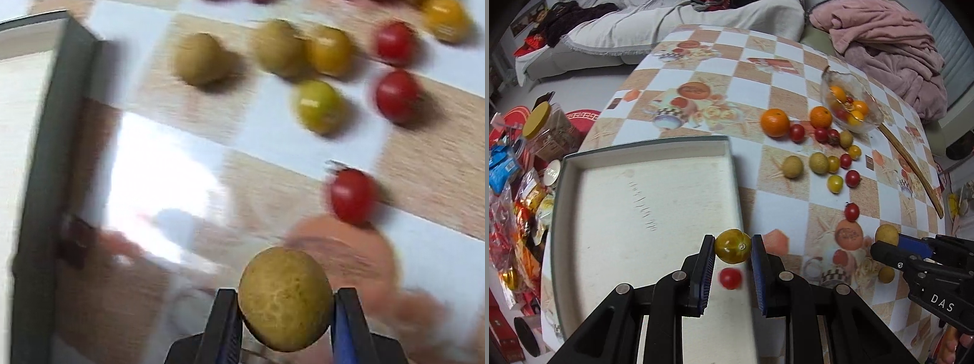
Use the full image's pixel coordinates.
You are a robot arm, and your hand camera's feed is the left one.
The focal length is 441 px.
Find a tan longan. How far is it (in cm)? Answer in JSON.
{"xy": [286, 307], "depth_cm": 10.6}
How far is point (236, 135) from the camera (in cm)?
20.7
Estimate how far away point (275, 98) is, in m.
0.21
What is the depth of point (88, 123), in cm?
22.8
